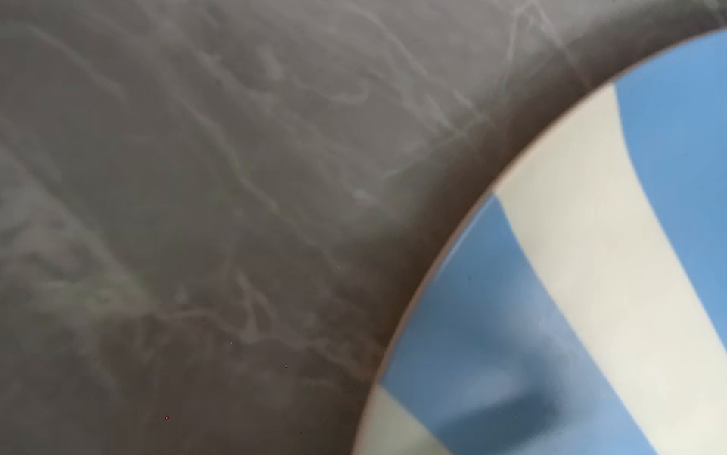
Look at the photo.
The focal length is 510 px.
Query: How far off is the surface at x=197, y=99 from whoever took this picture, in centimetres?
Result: 8.9 cm
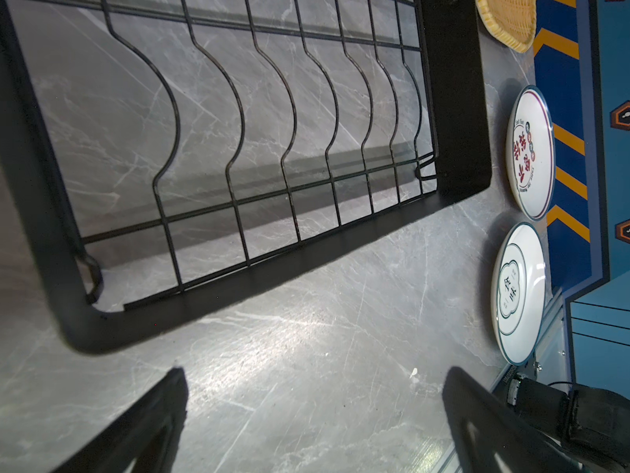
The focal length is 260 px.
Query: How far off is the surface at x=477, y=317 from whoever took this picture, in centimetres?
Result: 36.6 cm
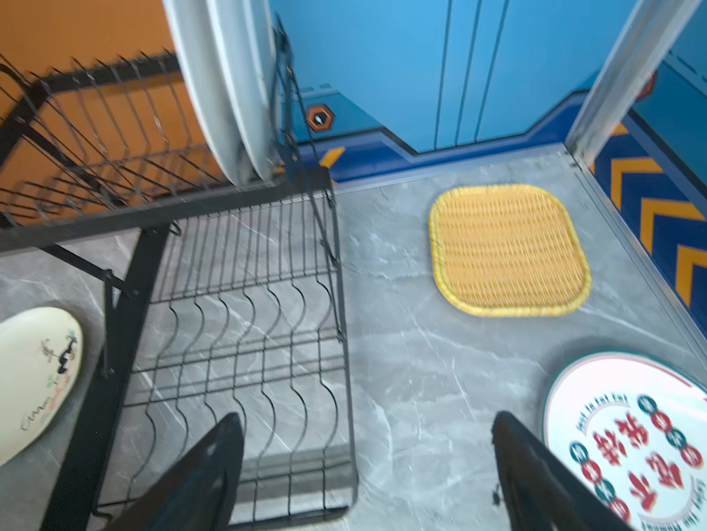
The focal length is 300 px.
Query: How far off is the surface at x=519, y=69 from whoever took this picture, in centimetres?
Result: 42.2 cm
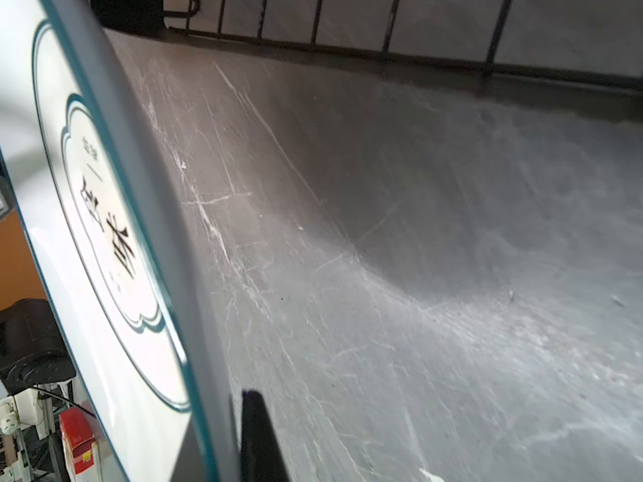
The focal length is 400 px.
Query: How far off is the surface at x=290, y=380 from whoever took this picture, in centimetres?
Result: 28.5 cm
